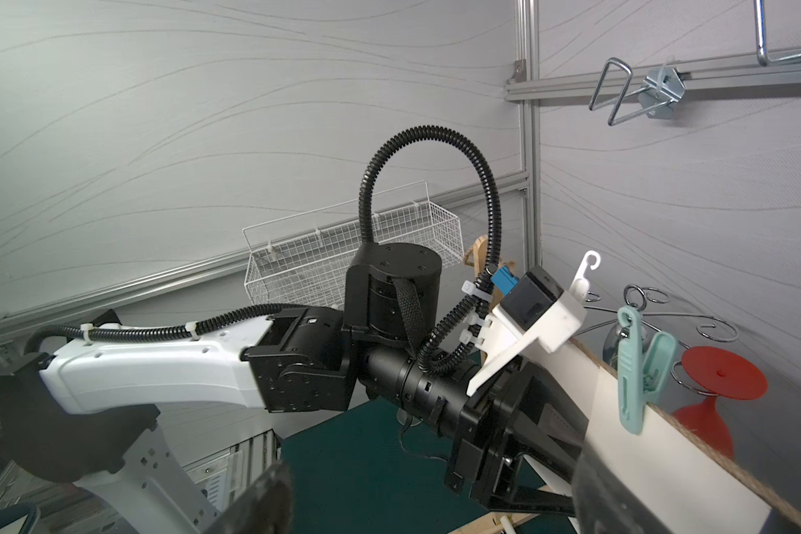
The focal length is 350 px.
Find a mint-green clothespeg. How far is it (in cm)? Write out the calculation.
Position in the image: (642, 371)
Edge pixels: (617, 369), (668, 370)
Span in pixels = sqrt((668 - 617)^2 + (370 - 369)^2) = 51 px
Physical span: about 2.9 cm
Distance from the camera = focal length * physical span / span in pixels = 350 * 2.9 / 51 = 19.9 cm
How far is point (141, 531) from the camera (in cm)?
39.0
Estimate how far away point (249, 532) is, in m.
0.078
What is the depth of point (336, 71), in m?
0.602
